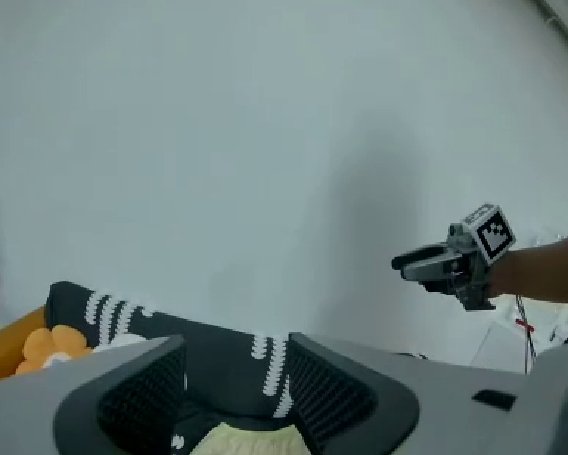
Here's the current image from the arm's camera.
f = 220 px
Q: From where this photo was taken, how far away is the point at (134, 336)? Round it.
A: 58 centimetres, roughly.
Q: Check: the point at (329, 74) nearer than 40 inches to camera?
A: Yes.
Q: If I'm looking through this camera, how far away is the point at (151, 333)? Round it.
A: Depth: 62 centimetres.
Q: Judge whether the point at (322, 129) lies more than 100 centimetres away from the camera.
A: No.
